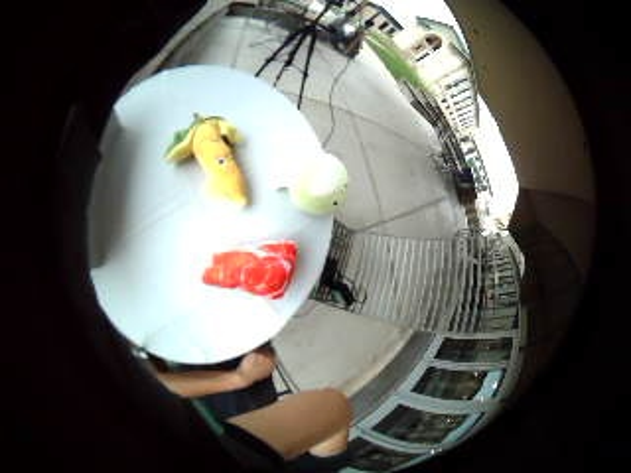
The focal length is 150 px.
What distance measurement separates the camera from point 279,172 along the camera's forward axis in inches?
12.58

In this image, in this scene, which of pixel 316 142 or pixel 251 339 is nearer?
pixel 251 339

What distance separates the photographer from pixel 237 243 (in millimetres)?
264

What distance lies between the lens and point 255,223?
285 mm

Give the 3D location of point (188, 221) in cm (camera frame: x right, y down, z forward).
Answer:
(-24.7, -1.1, 21.9)

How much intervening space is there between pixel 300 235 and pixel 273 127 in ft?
0.92

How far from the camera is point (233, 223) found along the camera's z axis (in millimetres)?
264

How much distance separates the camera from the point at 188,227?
218 millimetres

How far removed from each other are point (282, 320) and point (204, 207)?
0.28 meters

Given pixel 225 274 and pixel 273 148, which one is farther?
pixel 273 148

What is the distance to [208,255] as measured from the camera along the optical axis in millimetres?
232

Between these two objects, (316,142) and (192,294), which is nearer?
(192,294)

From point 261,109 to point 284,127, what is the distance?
0.268ft

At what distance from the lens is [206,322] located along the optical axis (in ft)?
0.68

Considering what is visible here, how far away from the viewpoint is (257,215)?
0.946ft

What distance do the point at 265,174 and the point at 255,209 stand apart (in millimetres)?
83

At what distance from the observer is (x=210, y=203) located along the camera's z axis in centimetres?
24.3

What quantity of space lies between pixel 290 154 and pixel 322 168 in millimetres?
118

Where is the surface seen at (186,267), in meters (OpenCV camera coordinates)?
(-0.246, 0.072, 0.207)

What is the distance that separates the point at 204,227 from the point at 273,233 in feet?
0.45

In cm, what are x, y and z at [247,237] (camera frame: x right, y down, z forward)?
(-14.3, 1.9, 27.4)
